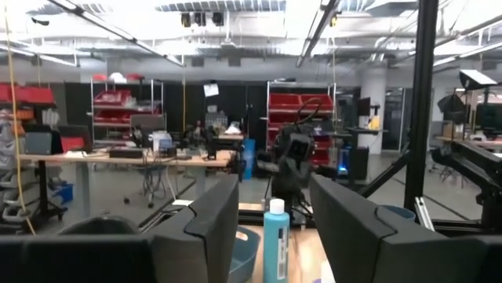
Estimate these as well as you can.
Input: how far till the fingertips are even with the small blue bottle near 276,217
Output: around 0.304 m
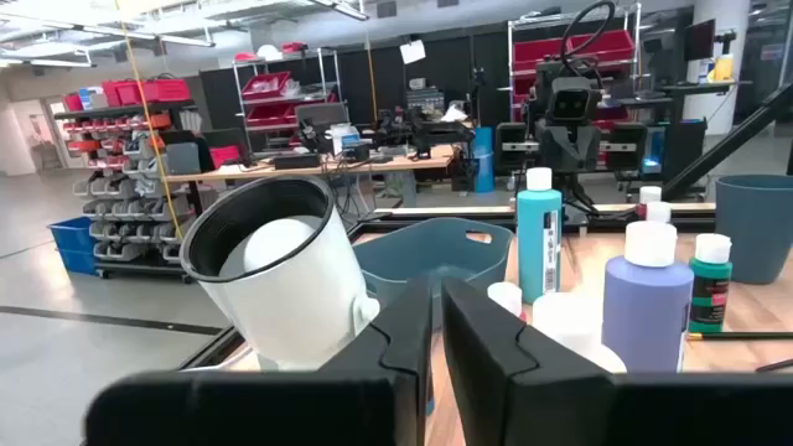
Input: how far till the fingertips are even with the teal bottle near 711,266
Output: around 0.251 m
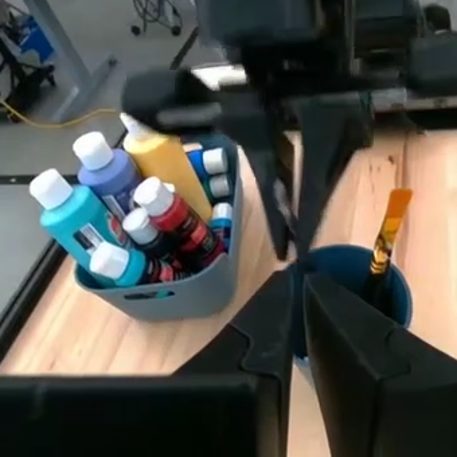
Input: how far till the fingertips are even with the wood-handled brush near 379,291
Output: around 0.142 m
